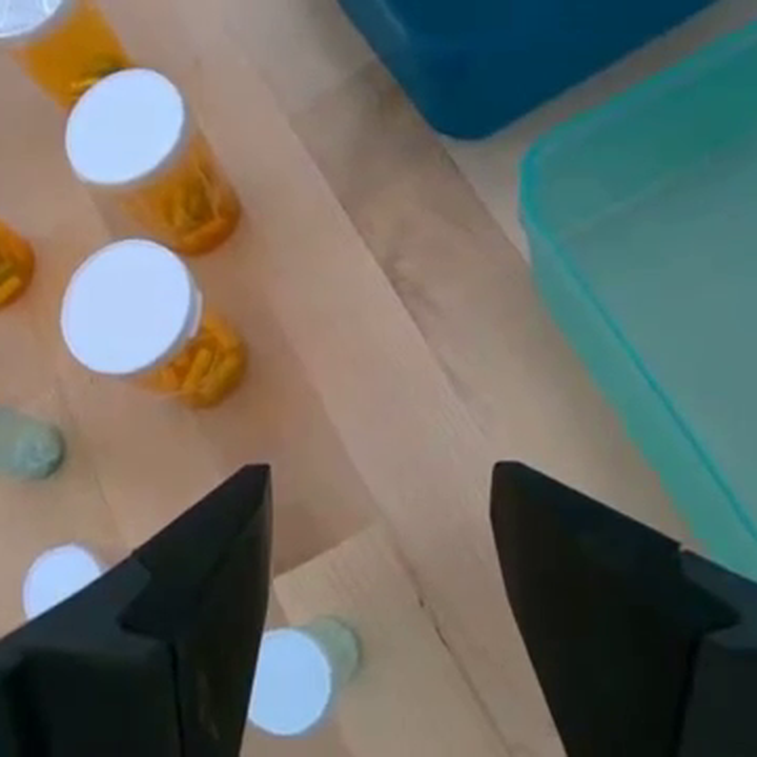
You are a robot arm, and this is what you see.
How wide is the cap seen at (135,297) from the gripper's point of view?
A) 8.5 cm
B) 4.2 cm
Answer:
B
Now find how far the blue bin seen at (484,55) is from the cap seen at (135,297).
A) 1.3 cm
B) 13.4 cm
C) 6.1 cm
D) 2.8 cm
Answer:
B
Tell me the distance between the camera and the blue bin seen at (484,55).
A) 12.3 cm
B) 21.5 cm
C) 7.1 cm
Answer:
B
